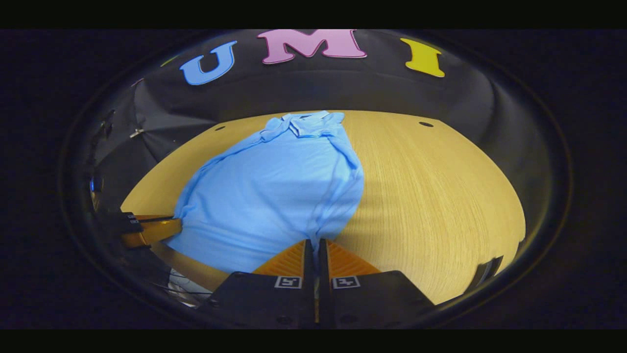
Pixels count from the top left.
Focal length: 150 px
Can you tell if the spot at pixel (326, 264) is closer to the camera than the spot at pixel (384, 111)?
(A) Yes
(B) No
(A)
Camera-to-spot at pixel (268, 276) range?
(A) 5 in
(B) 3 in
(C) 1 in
(B)
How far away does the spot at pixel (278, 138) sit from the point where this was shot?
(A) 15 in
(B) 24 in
(A)
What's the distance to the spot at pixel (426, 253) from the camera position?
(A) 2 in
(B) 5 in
(B)
